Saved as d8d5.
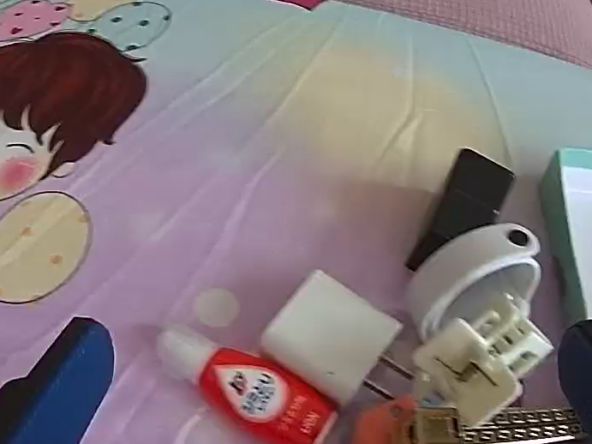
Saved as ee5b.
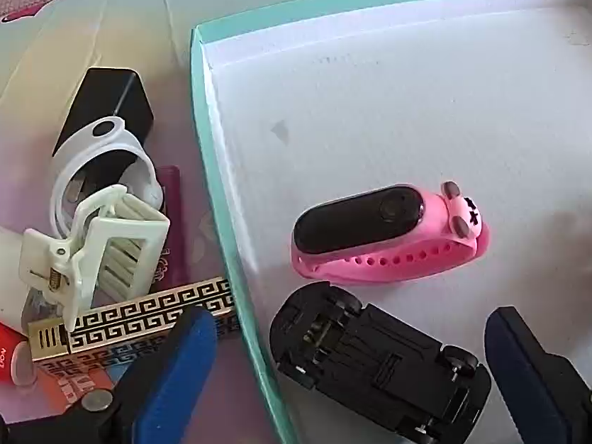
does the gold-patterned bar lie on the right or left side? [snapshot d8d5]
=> right
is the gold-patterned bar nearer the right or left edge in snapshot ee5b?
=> left
